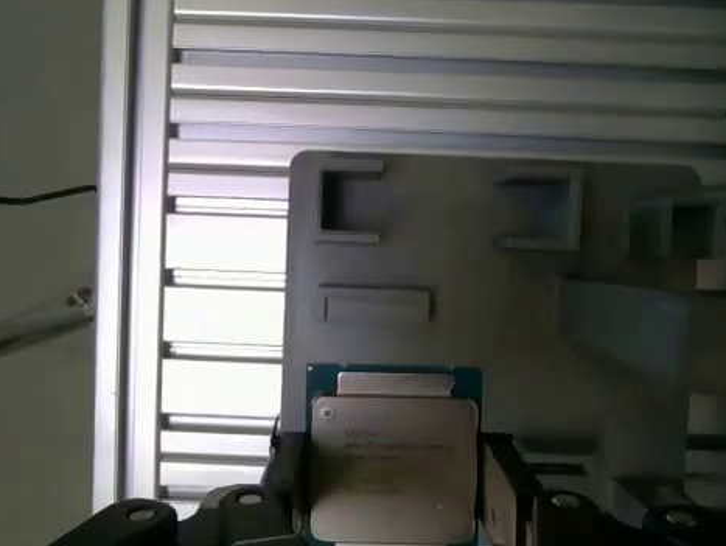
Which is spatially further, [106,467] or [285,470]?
[106,467]

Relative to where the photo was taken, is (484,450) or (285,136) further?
(285,136)

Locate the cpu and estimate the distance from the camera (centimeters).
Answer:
(392, 459), 15.7 centimeters

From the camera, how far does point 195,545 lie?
4.12 inches

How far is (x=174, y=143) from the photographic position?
12.88 inches

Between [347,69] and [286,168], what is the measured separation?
62 mm

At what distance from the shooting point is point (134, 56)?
329mm

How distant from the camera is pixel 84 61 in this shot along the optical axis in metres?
1.125

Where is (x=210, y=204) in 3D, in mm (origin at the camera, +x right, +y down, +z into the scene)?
(-82, -37, 330)

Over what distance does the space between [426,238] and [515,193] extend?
5.2 centimetres

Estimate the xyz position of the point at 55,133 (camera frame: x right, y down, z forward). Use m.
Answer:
(-0.576, -0.262, 1.124)

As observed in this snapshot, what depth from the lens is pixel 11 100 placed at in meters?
1.115

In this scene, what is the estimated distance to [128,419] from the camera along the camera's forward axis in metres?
0.336

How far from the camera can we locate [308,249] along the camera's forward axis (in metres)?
0.323

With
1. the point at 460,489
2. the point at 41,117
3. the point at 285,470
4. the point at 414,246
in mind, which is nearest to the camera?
the point at 285,470

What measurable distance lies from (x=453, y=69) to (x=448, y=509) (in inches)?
9.53

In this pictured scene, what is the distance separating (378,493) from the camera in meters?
0.157

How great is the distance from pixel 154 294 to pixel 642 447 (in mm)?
276
